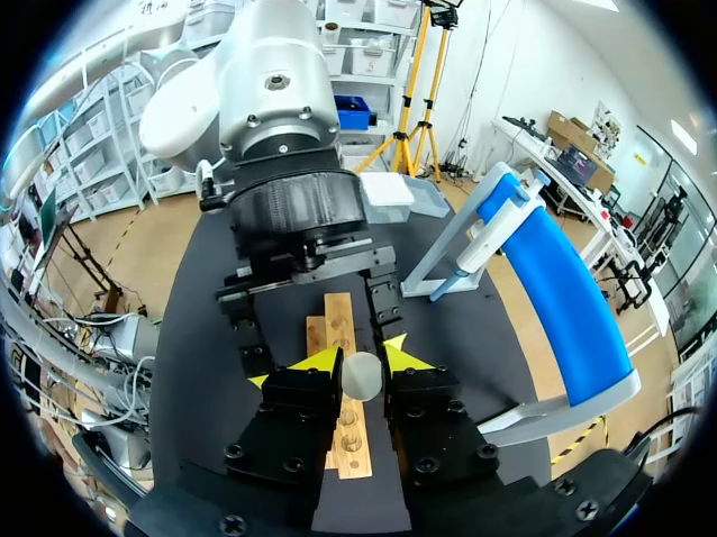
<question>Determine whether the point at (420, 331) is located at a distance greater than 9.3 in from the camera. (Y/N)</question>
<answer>Y</answer>
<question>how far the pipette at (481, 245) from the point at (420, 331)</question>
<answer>8.1 in</answer>
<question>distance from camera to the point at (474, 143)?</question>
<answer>85.7 in</answer>
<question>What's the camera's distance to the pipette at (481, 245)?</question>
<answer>9.1 in</answer>
